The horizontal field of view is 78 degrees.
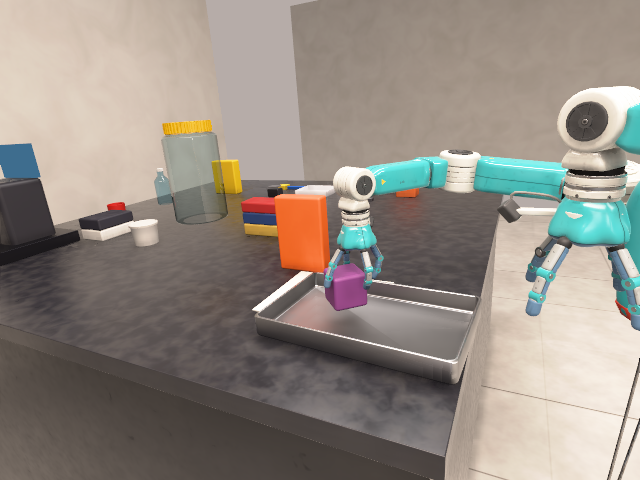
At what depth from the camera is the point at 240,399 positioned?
2.375 ft

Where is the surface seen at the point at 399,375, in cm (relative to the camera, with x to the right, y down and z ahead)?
(14.8, 25.3, 74.4)

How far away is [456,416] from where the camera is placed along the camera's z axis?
67.0 centimetres

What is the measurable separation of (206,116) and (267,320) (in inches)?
143.27

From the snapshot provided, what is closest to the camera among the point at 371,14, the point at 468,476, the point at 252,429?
the point at 252,429

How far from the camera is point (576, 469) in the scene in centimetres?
159.1

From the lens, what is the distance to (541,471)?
1594 mm

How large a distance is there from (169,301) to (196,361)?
34.4 cm

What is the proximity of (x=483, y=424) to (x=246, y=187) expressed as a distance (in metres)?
2.052

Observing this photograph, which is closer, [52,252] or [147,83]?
[52,252]

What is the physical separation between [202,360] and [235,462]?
24.7cm

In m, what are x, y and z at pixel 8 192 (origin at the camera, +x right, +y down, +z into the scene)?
(-1.238, -0.189, 1.584)

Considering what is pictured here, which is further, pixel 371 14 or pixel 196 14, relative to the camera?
pixel 371 14

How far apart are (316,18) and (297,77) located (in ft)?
3.355

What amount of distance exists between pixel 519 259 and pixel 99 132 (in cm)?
372.9

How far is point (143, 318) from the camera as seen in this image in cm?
103.7

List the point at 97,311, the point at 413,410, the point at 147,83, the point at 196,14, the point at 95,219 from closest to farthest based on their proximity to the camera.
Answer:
the point at 413,410, the point at 97,311, the point at 95,219, the point at 147,83, the point at 196,14

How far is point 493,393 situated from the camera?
80.14 inches

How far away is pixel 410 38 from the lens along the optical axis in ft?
20.914

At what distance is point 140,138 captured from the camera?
11.073 ft

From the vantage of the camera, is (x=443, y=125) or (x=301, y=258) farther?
(x=443, y=125)

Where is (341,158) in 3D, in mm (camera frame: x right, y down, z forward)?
(405, -1537, 7514)

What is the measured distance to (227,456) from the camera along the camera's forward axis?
88.2cm
